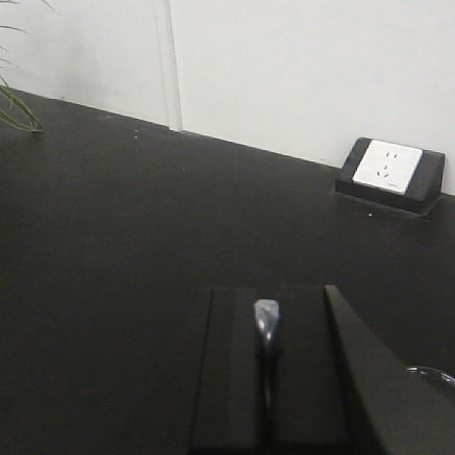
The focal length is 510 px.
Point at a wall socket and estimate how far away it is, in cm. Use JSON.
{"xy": [386, 168], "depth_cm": 81.1}
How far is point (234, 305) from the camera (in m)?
0.107
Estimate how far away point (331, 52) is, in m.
0.846
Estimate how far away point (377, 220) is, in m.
0.760
